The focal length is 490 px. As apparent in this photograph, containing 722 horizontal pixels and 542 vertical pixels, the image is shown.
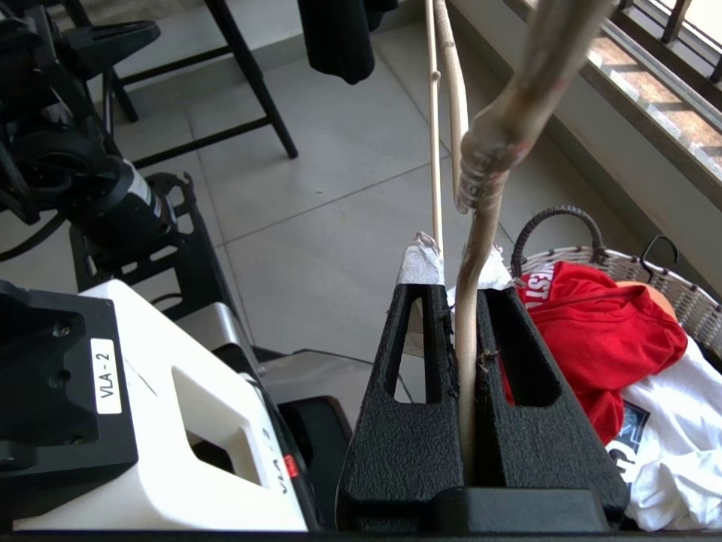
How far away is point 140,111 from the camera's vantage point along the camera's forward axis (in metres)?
1.50

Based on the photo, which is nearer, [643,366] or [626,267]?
[643,366]

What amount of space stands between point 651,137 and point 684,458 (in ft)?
1.94

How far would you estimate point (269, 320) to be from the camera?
1.06 m

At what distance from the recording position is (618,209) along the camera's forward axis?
1014 mm

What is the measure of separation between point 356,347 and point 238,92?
3.006ft

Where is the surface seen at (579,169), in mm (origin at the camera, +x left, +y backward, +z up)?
(-514, -1105, 239)

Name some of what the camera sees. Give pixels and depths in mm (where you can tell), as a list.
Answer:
- garment (602,330): 504 mm
- hanger (477,166)

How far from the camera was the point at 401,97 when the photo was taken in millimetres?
1355

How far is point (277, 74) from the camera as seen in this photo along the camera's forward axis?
150.3 cm

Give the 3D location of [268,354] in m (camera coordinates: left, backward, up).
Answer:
(0.140, -0.763, -0.127)

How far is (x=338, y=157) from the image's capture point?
1274 millimetres

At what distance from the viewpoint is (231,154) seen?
135.2cm

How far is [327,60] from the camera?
65.5 cm

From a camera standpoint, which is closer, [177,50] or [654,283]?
[654,283]

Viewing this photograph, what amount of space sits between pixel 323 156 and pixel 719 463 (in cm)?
107.3

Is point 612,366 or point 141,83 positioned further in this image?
point 141,83

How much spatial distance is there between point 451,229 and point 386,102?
0.46 metres
